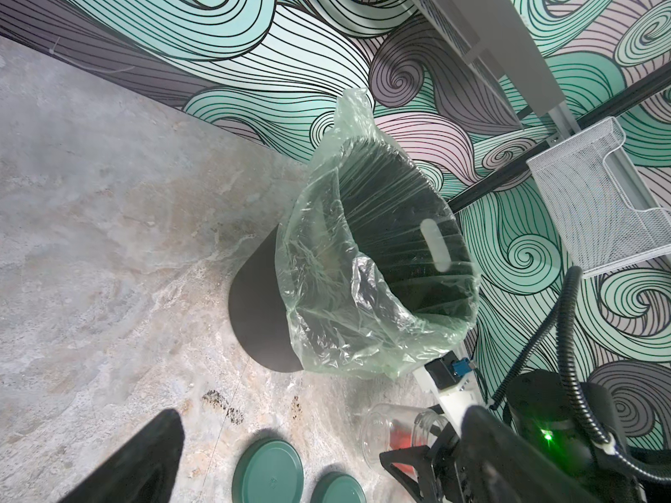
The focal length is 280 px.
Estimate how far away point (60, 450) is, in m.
0.249
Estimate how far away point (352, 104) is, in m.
0.275
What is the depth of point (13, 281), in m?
0.273
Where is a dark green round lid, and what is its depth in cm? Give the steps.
Pixel: (269, 475)
Endpoints: (235, 470), (302, 470)
Apparent size = 302 - 235 = 67 px
Real size ≈ 8.4 cm
Depth = focal length · real size / apparent size = 280 · 8.4 / 67 = 35.1 cm
